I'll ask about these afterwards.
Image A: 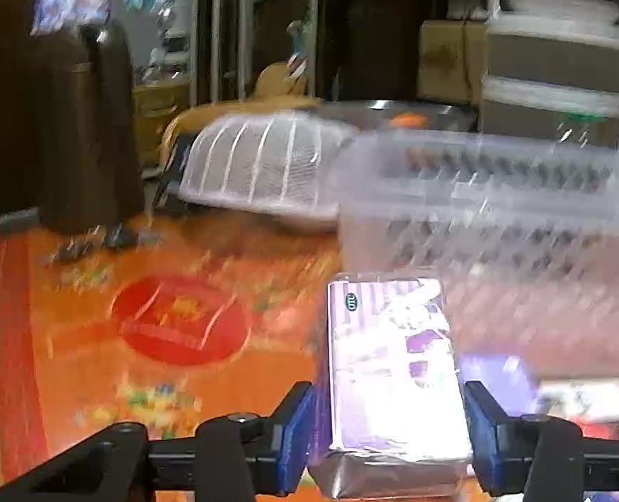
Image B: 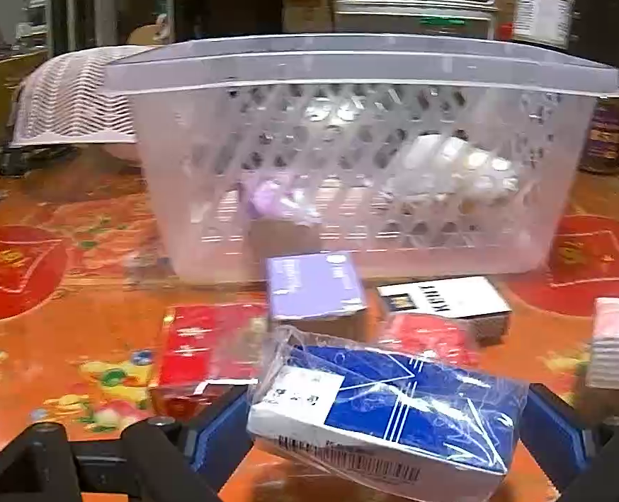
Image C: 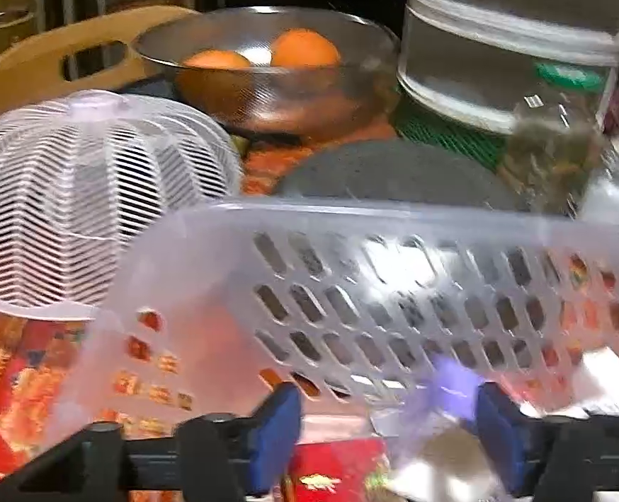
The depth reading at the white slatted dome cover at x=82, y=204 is 26.8 cm.
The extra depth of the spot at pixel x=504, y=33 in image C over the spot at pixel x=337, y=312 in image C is 17.6 cm.
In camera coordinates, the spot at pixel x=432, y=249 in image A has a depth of 30.5 cm.
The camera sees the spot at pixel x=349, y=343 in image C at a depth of 26.2 cm.
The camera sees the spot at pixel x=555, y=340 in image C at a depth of 25.5 cm.
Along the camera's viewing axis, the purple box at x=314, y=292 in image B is 21.9 cm out.
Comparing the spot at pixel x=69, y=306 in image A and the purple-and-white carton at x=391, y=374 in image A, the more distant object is the spot at pixel x=69, y=306 in image A.
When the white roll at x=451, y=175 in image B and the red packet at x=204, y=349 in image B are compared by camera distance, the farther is the white roll.
